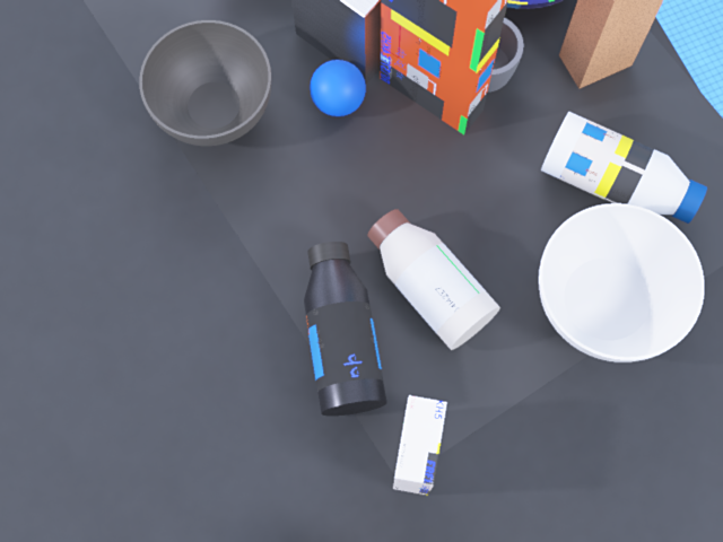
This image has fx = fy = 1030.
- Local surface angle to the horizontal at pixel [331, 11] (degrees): 90 deg
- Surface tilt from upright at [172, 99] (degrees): 50 deg
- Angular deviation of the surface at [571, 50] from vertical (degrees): 0 deg
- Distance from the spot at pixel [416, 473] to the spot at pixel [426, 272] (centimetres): 15 cm
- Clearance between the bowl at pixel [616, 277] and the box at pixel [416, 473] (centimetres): 10 cm
